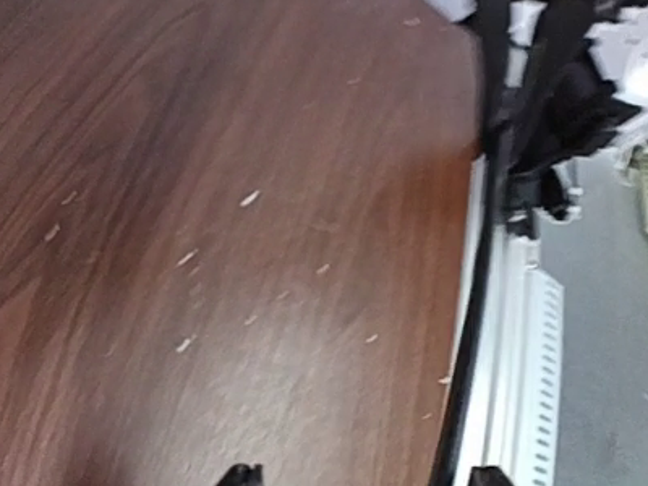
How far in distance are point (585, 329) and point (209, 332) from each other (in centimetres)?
38.4

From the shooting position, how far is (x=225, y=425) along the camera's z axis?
0.276m

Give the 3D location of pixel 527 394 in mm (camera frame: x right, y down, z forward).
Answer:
(165, 126, 414)

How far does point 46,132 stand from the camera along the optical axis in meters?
0.274

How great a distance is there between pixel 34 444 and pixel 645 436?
57.0cm

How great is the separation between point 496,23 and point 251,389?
0.221 m

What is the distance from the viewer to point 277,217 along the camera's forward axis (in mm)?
344

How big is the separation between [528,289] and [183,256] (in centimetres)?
31.2

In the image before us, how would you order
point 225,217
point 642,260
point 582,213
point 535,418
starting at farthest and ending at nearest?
point 642,260, point 582,213, point 535,418, point 225,217

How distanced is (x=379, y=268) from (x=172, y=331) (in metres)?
0.157

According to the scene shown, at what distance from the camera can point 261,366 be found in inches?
11.85

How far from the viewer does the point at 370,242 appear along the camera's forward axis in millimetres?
382

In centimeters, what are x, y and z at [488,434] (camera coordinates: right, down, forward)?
(12.0, 14.3, 37.5)

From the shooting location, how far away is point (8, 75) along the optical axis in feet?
0.884

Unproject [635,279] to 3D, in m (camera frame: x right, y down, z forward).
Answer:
(0.391, 0.051, 0.608)

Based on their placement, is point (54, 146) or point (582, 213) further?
point (582, 213)

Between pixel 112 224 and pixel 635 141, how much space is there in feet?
2.348

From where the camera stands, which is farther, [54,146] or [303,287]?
[303,287]

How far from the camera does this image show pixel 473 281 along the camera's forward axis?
16.32 inches

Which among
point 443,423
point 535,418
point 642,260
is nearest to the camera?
point 443,423

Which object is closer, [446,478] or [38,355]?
[38,355]

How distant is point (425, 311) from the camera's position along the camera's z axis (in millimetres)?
387

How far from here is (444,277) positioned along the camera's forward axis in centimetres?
41.1
